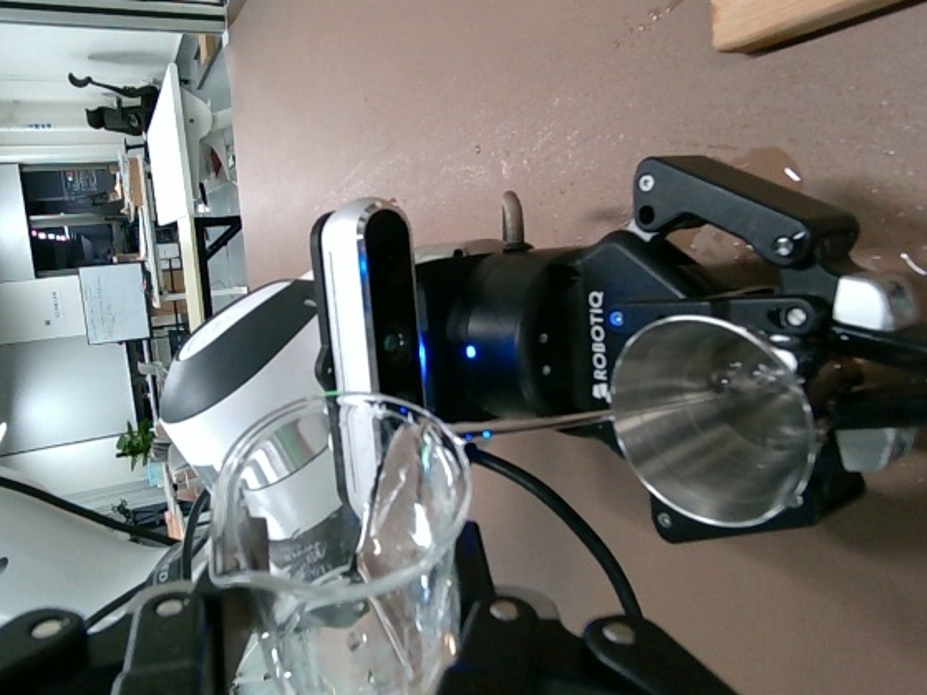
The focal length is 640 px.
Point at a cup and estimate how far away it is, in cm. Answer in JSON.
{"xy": [717, 418], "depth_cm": 17.9}
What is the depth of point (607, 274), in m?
0.211
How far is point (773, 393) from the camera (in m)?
0.164
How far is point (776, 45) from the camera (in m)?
0.240
